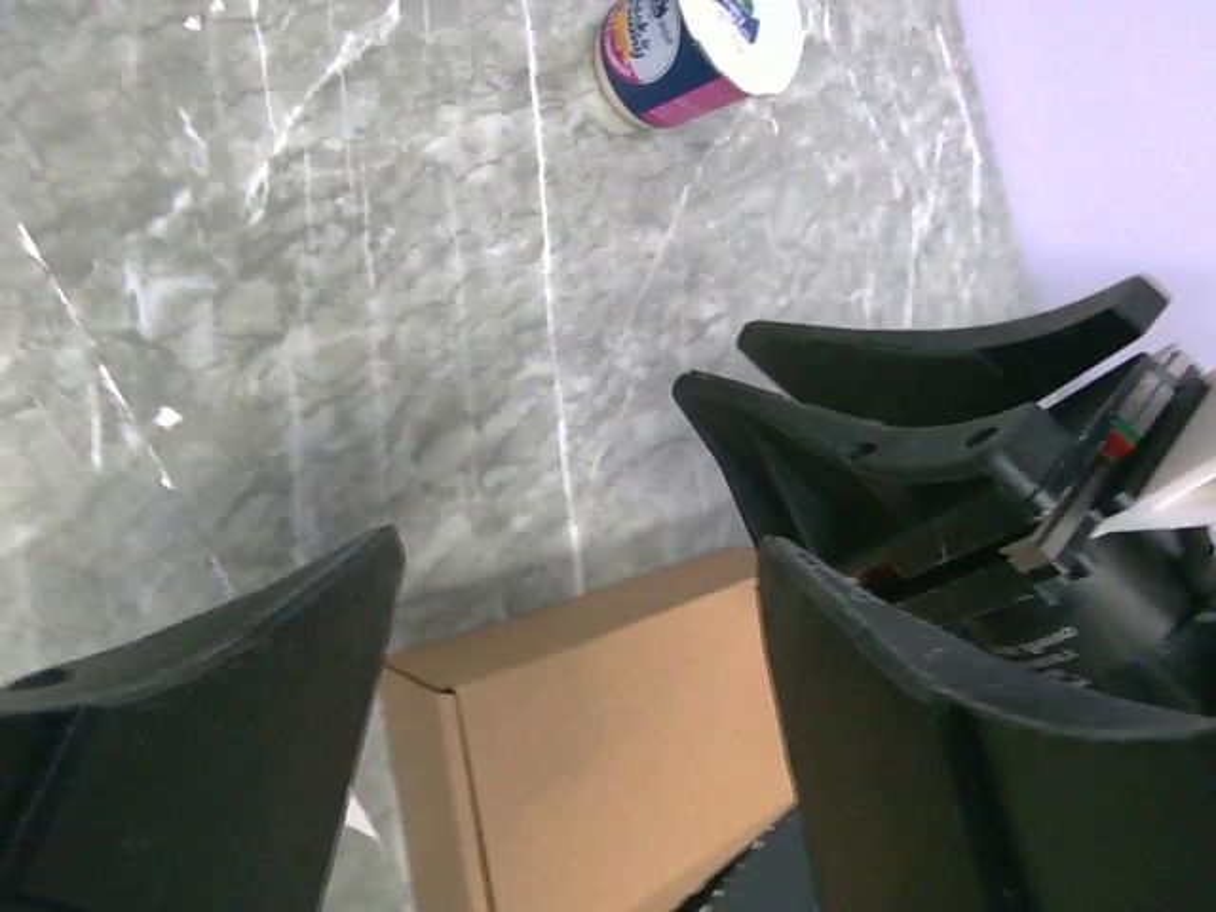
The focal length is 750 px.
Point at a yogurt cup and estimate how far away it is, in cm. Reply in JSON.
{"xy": [677, 61], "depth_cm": 28.4}
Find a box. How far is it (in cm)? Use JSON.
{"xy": [589, 755], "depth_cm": 23.9}
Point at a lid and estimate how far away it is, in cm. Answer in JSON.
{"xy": [749, 38], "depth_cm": 29.3}
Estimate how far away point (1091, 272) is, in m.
0.577
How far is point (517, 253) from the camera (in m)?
0.294
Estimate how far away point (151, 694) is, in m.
0.070
